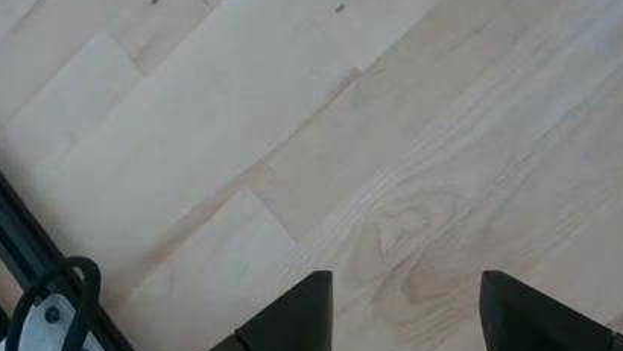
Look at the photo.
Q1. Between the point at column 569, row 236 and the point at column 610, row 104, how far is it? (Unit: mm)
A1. 72 mm

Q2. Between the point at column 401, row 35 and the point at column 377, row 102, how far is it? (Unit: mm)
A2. 40 mm

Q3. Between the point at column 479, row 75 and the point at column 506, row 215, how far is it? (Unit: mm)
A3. 77 mm

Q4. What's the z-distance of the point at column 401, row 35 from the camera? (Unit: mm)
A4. 278 mm

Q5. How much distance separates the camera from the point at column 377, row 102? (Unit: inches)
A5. 10.9 in

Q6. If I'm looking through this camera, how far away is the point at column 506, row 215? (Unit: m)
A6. 0.250 m

